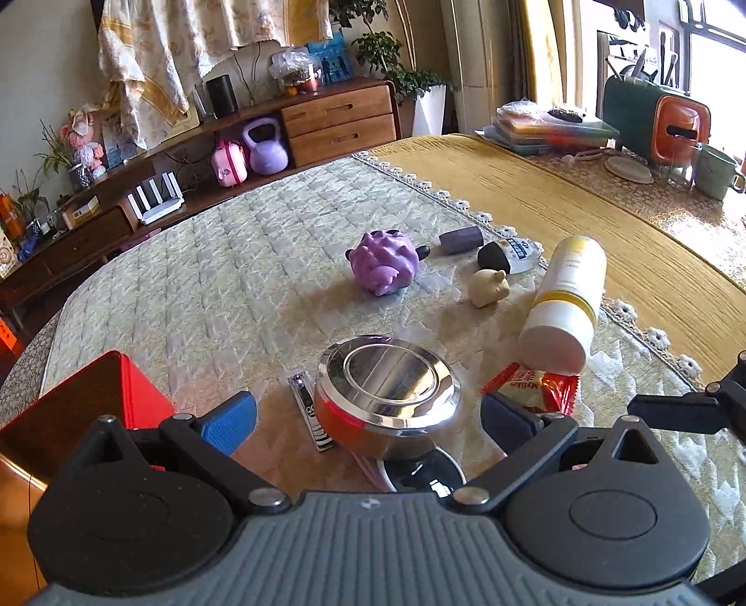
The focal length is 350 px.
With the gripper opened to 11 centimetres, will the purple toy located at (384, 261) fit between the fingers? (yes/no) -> yes
